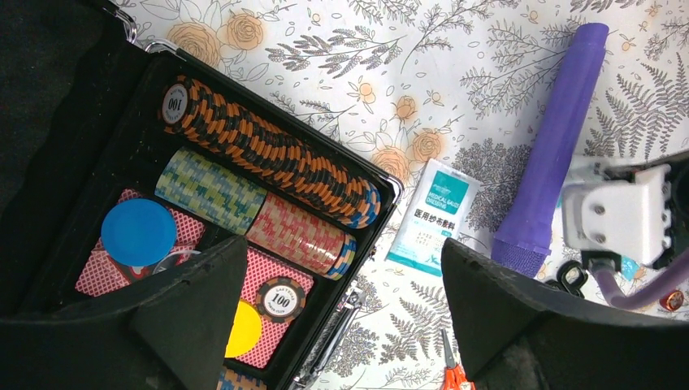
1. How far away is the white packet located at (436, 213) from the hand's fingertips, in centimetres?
19 cm
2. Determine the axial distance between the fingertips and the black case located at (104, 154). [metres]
0.08 m
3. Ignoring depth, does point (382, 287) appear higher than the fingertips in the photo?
no
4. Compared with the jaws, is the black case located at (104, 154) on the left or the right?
left
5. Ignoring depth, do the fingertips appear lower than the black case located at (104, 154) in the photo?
yes
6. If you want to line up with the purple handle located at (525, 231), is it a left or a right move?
right
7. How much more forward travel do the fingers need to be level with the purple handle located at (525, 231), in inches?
4 in
